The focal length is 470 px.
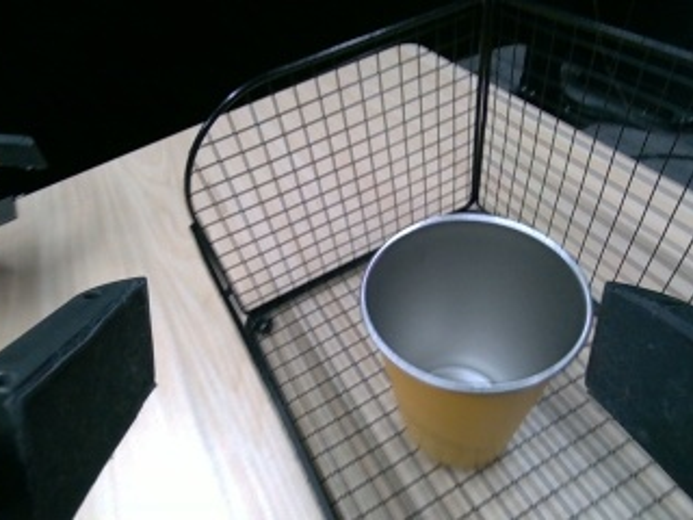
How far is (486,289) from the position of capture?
0.794ft

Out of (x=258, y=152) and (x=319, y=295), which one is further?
(x=258, y=152)

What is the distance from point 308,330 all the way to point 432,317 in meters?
0.100

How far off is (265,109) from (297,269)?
0.256m

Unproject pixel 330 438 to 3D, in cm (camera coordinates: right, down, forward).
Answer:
(-1.0, 10.4, 27.4)

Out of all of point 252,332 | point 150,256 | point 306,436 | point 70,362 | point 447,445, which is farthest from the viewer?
point 150,256

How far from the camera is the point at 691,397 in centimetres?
6.7

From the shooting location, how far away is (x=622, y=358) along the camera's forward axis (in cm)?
7.8

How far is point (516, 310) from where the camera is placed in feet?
0.785

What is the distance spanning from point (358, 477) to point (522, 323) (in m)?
0.121

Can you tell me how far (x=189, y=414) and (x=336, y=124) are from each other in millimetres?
323

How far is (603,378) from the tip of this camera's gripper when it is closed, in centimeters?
5.3

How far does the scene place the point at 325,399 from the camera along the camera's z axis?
0.290 metres

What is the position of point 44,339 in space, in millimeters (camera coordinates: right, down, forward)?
(-44, 11, 65)

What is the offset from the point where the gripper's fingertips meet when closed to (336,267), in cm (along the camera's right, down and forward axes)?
(-1.1, -0.1, 25.2)

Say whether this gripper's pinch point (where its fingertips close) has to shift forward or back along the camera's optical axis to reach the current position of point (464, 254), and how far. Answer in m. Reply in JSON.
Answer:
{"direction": "forward", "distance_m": 0.116}

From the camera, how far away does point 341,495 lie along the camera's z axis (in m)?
0.252

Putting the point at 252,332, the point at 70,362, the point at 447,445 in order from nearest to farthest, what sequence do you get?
1. the point at 70,362
2. the point at 447,445
3. the point at 252,332

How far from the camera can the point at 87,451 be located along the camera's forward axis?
0.069 meters

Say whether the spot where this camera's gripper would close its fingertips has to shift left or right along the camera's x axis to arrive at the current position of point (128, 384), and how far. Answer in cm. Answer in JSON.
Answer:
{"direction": "left", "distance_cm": 4.1}

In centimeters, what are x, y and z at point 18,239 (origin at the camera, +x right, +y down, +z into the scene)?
(-32.0, -2.0, 44.1)

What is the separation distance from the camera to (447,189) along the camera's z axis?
0.403 m

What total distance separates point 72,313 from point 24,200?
51.5 centimetres

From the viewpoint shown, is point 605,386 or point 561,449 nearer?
point 605,386

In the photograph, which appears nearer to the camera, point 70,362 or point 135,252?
point 70,362

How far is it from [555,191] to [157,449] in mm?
345

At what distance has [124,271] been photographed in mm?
392
